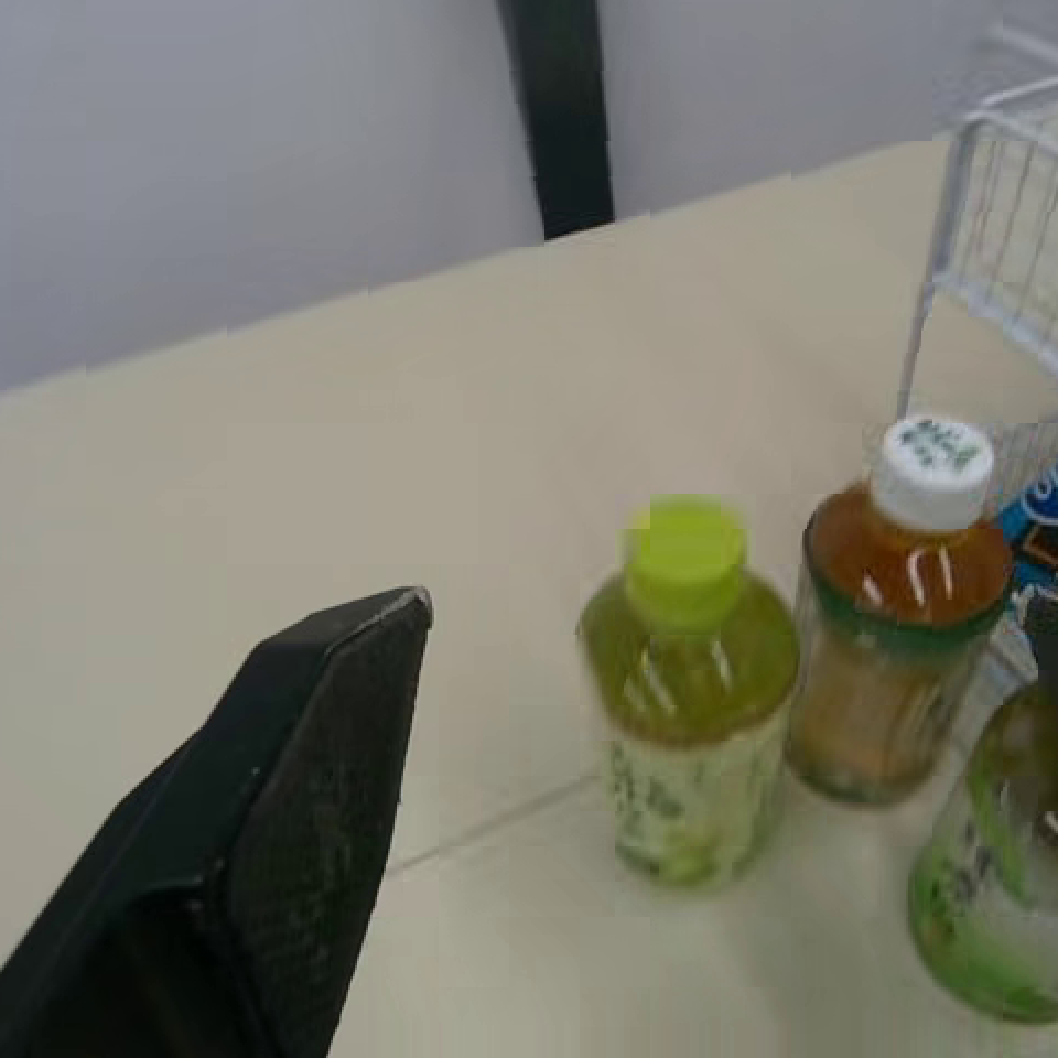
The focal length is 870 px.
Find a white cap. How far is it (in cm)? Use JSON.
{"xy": [931, 472], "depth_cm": 21.7}
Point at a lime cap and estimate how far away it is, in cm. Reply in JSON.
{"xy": [686, 545], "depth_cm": 20.5}
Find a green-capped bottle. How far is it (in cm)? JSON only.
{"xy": [686, 638], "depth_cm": 21.3}
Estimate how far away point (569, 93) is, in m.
0.676
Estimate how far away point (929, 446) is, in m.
0.223
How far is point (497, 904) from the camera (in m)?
0.302
